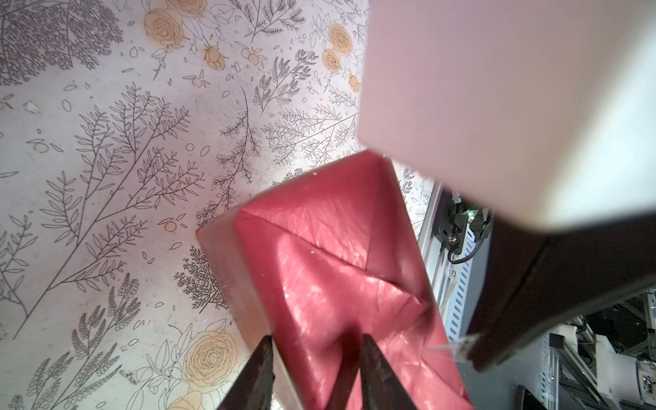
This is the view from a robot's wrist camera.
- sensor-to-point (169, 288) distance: 171 mm
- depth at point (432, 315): 110 mm
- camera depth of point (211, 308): 184 mm
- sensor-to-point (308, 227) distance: 85 mm
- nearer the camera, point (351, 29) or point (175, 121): point (175, 121)
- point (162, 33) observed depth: 189 mm
